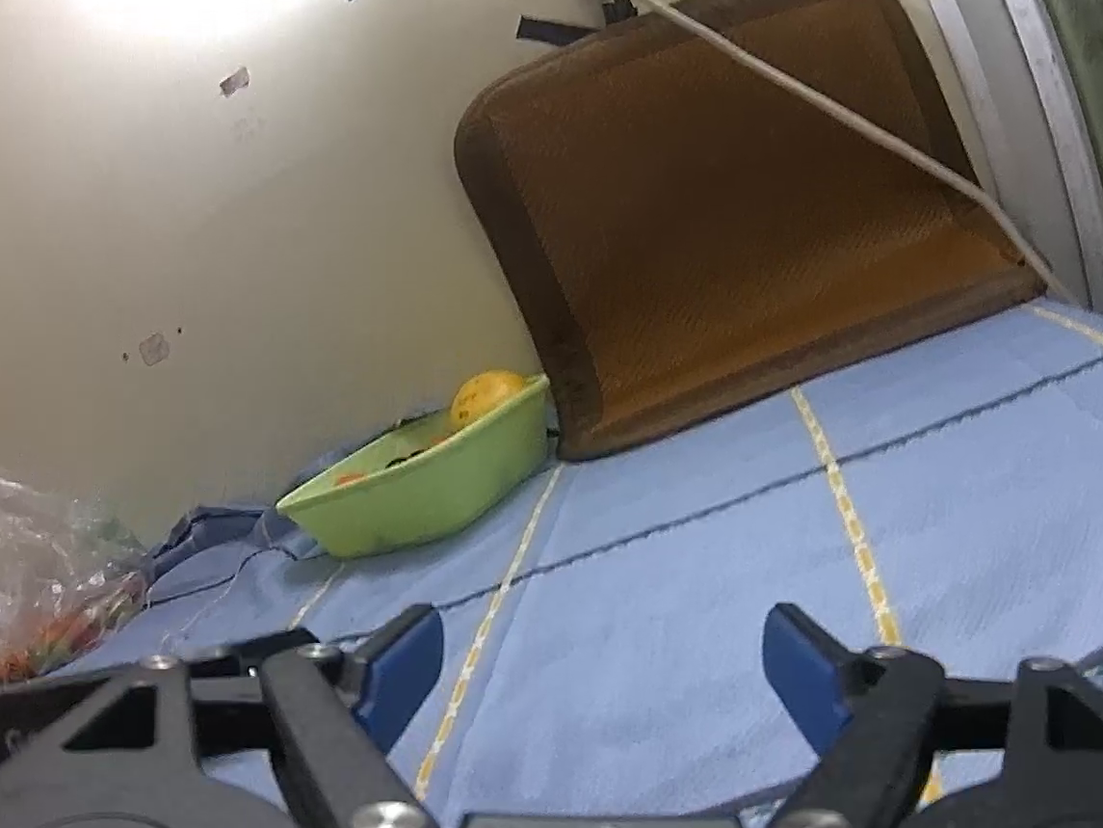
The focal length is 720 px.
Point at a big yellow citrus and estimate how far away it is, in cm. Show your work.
Pixel: (485, 393)
Opposite edges: (448, 415), (515, 373)
Apparent span = √((515 - 448)² + (415 - 373)²) = 79 px
Physical span ≈ 5.4 cm
Depth = focal length × physical span / apparent span = 720 × 5.4 / 79 = 49.2 cm
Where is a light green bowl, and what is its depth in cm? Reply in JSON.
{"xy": [423, 503], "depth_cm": 40.2}
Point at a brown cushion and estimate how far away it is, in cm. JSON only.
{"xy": [733, 213], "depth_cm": 46.1}
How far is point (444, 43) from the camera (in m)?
0.45
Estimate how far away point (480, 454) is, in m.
0.42
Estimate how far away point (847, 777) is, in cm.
6.4
